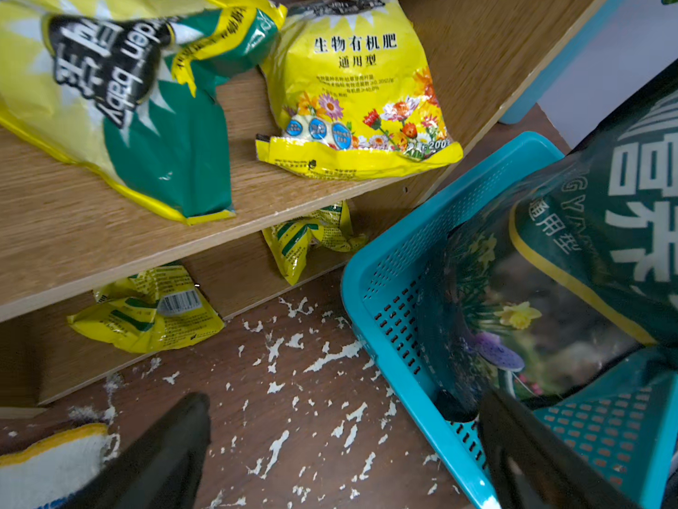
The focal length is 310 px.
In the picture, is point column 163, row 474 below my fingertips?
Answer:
yes
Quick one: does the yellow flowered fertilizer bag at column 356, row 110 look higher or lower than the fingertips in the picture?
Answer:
higher
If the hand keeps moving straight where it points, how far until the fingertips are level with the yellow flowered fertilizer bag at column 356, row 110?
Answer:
11.6 centimetres
